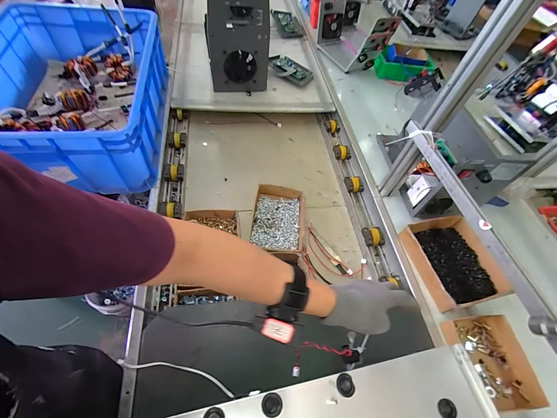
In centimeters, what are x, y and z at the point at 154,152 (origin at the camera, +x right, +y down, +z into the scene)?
(-36.0, -16.3, 78.4)

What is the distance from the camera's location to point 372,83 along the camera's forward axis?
1120 millimetres

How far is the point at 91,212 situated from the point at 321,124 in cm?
95.0

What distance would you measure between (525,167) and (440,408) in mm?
564

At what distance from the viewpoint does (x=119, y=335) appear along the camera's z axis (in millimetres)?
1192

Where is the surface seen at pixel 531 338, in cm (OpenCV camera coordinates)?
(56.9, 29.3, 59.1)

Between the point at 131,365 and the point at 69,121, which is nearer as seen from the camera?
the point at 131,365

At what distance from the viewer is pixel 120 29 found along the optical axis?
0.86m

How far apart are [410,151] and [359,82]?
605 millimetres

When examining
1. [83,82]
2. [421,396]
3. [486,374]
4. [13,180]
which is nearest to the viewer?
[13,180]

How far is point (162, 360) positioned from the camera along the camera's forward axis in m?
0.49

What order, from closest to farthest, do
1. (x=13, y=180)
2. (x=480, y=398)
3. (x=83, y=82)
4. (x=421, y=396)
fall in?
(x=13, y=180), (x=480, y=398), (x=421, y=396), (x=83, y=82)

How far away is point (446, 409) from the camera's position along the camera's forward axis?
340 mm

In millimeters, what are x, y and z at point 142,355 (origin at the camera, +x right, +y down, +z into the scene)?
(-255, 275, 490)

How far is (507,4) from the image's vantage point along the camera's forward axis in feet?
1.42

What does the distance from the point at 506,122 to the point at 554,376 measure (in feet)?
2.91

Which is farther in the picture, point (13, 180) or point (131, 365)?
point (131, 365)

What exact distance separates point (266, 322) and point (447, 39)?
202.8cm

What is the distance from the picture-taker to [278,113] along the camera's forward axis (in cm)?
100.3

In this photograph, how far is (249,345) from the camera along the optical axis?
516mm

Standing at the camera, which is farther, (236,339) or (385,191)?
(385,191)

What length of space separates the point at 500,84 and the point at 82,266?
1602 millimetres

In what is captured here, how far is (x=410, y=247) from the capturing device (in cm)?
67.4
